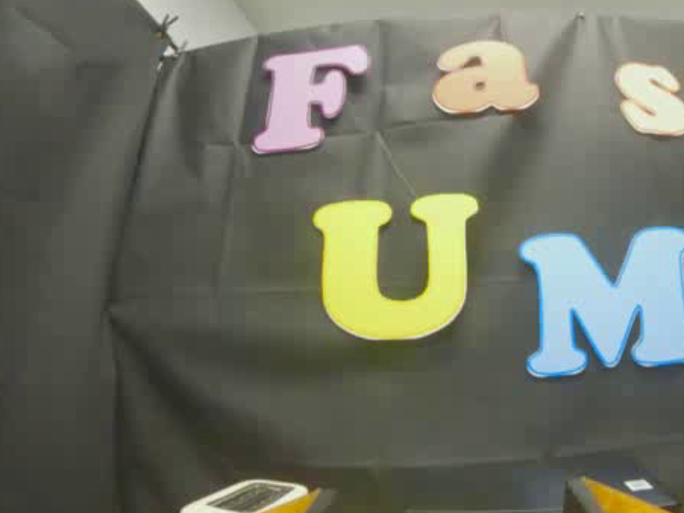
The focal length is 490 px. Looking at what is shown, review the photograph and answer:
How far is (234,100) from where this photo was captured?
1.284 m

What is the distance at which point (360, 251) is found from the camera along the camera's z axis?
3.398 feet

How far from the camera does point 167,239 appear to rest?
1.110m

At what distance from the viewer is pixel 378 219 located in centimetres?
105.4

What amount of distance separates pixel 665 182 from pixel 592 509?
1.075 metres

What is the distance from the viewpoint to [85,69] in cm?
108.8

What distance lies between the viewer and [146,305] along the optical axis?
1.047 meters

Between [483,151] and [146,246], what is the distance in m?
0.829

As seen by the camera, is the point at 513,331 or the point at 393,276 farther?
the point at 393,276

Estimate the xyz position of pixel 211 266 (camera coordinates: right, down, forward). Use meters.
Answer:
(-0.304, 0.024, 1.097)

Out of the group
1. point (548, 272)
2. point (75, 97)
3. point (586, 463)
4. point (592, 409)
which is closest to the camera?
point (586, 463)

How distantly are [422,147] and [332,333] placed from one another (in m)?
0.525

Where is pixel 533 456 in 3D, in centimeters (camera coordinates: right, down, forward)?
(35.2, 43.9, 80.6)

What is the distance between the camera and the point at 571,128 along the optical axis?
1.023 metres

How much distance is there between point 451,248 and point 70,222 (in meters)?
0.854

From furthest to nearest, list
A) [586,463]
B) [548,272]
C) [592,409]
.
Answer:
[548,272], [592,409], [586,463]

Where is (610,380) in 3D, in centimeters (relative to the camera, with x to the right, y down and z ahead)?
(51.3, 27.6, 80.8)

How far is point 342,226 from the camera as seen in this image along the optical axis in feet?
3.503

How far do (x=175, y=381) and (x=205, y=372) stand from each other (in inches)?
3.04

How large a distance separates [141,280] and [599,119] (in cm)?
117.0

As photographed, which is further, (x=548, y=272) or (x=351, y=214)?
(x=351, y=214)

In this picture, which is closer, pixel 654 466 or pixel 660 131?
pixel 654 466

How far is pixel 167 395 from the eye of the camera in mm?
1002
